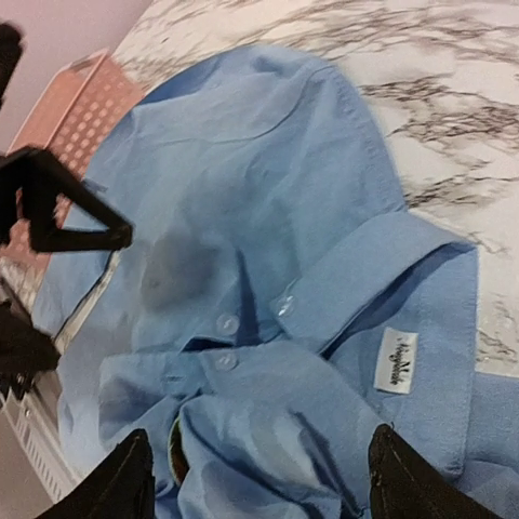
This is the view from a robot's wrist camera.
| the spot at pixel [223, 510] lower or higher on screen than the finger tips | lower |
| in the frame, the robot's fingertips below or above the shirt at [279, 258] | below |
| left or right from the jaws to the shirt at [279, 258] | right |
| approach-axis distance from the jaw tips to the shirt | 0.14 m |
